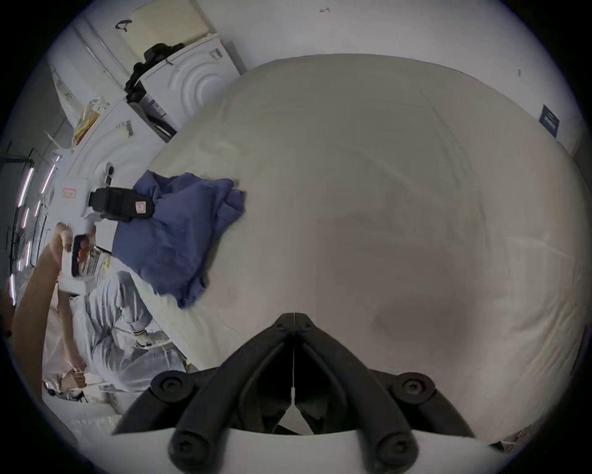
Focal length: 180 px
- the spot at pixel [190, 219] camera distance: 8.3 inches
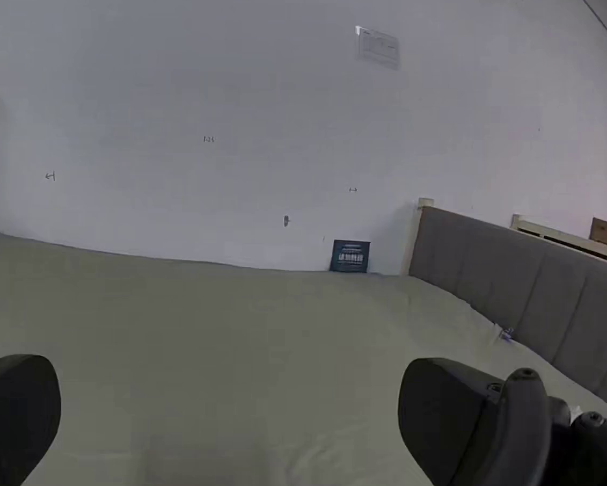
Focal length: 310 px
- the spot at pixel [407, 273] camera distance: 52.9 inches
